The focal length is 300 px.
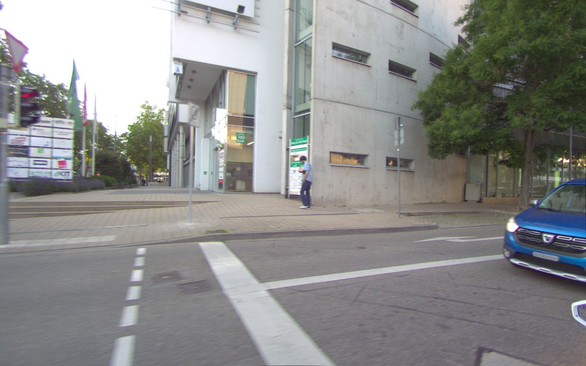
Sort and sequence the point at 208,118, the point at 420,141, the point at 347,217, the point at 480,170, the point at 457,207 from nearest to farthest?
the point at 347,217 < the point at 457,207 < the point at 420,141 < the point at 480,170 < the point at 208,118

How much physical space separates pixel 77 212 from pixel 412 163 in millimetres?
14052

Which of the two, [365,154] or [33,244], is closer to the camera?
[33,244]

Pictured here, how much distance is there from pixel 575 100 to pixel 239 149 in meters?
18.2

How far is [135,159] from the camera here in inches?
2938

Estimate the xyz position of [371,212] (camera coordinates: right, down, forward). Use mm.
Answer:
(2871, 1002, 11345)

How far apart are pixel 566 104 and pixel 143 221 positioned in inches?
557

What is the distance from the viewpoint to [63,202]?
32.6ft

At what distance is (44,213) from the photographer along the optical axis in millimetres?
9135

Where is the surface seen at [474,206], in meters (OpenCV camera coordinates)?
(9.43, 1.05, 15.82)

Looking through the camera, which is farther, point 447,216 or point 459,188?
point 459,188

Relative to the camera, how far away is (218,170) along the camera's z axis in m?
17.1

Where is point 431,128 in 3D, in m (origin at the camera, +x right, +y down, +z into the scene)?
(5.29, -2.10, 11.64)

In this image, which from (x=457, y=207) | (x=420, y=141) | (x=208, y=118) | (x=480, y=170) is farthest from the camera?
(x=208, y=118)

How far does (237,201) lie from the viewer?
38.9 feet

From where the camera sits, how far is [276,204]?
11.5 m

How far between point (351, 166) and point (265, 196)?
13.7 ft

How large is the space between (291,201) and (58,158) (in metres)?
12.1

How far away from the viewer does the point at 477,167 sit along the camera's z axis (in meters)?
20.4

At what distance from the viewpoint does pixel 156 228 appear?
7680 mm

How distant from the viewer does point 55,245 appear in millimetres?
6035

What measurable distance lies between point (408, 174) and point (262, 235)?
10.0m
